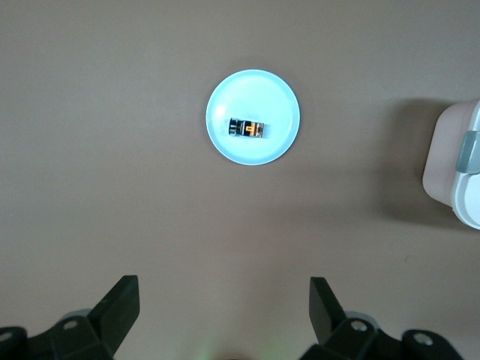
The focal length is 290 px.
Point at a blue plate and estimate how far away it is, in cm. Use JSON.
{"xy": [252, 95], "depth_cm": 57.8}
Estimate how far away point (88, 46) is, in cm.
57.6
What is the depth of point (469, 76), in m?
0.567
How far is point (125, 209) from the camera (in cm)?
63.1
